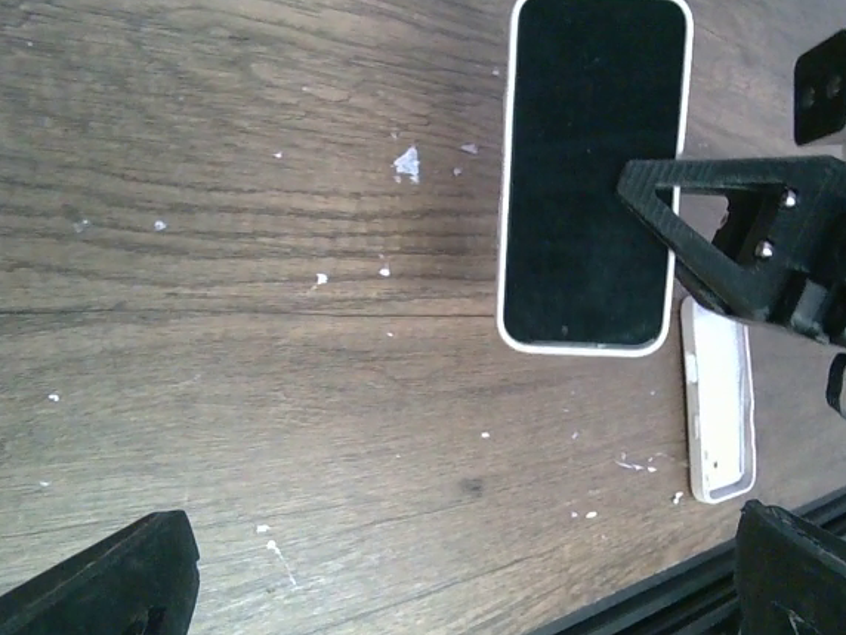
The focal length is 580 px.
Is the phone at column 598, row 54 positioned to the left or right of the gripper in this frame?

right

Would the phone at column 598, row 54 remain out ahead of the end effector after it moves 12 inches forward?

no

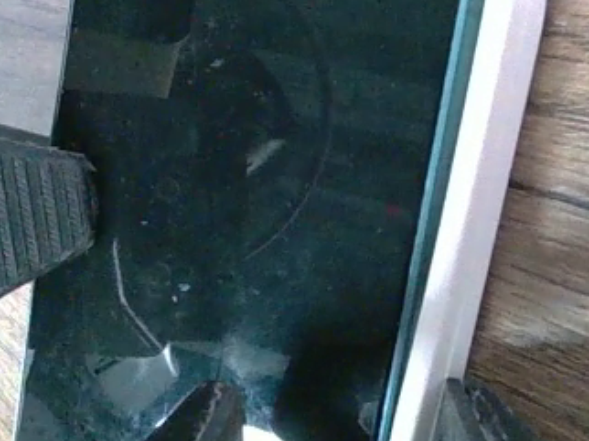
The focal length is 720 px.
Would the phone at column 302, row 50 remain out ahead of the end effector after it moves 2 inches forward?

no

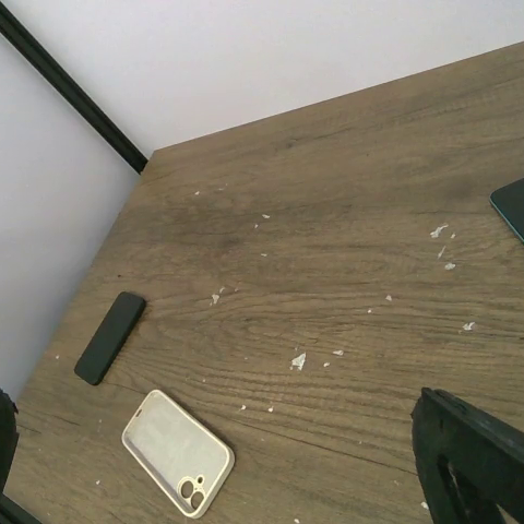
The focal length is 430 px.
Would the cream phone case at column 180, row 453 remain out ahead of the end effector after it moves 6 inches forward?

yes

